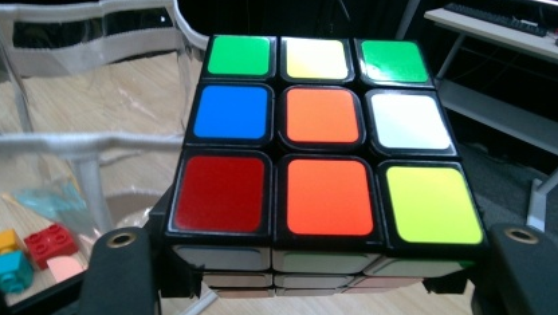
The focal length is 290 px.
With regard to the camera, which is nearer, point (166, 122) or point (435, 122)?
point (435, 122)

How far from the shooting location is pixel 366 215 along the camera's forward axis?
6.4 centimetres

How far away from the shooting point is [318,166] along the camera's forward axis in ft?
0.230

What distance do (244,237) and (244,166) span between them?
17 millimetres

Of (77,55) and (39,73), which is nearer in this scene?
(39,73)

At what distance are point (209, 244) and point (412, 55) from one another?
79 millimetres

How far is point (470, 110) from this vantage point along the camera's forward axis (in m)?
1.647

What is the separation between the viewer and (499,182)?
1.626m

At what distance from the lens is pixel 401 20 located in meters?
1.852

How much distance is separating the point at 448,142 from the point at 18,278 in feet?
1.099

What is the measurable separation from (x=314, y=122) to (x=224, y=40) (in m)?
0.041

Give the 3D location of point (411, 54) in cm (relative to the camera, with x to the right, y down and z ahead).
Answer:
(4.0, -3.2, 8.9)

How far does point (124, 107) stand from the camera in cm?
49.8

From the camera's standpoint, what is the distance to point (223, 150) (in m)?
0.072

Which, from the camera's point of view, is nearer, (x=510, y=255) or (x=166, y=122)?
(x=510, y=255)

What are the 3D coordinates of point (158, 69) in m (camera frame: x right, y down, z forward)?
(-0.261, -0.192, 0.630)

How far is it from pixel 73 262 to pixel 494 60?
1.955m

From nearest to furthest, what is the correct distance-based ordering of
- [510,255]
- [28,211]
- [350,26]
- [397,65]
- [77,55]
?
1. [510,255]
2. [397,65]
3. [77,55]
4. [28,211]
5. [350,26]

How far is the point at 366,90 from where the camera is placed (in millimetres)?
84

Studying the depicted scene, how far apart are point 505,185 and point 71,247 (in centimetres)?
197.4

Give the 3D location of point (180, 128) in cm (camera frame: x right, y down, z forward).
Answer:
(-16.2, -4.9, 48.0)

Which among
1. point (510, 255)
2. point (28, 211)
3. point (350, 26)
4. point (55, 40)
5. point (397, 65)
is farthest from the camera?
point (350, 26)

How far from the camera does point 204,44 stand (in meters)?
0.245
